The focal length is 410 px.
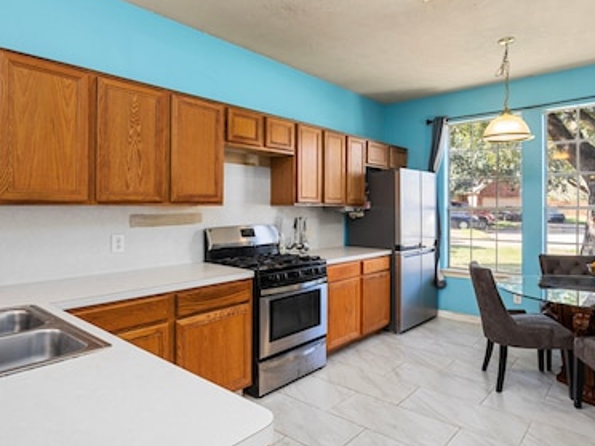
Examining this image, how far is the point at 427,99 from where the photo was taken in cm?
492

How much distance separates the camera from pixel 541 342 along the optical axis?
9.23 ft

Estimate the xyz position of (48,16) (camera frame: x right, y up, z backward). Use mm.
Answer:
(-1499, 1260, -2503)

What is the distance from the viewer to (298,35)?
328 centimetres

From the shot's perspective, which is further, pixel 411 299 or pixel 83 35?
pixel 411 299

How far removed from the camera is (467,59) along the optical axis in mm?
3660

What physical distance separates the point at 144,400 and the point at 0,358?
0.93 metres

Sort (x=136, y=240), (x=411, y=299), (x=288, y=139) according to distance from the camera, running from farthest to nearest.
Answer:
(x=411, y=299) → (x=288, y=139) → (x=136, y=240)

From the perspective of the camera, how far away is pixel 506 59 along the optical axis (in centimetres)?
352

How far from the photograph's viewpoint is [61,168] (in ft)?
7.61

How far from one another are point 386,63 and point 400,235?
1745 millimetres

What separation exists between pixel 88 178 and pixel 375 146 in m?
3.08

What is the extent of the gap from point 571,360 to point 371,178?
245 centimetres

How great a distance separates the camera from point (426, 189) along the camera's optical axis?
4624mm

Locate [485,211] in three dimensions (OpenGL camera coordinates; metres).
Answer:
(2.18, 0.14, -4.61)

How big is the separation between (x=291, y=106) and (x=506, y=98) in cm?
219

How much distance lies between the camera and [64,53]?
8.44 feet

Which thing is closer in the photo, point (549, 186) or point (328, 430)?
point (328, 430)

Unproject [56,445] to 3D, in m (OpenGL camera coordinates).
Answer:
(-0.46, -0.42, -0.84)

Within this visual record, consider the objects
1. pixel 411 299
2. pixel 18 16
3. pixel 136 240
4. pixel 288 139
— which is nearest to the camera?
pixel 18 16

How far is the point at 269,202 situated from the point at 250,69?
123 centimetres

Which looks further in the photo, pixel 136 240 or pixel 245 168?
pixel 245 168

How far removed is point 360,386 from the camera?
3.11 metres
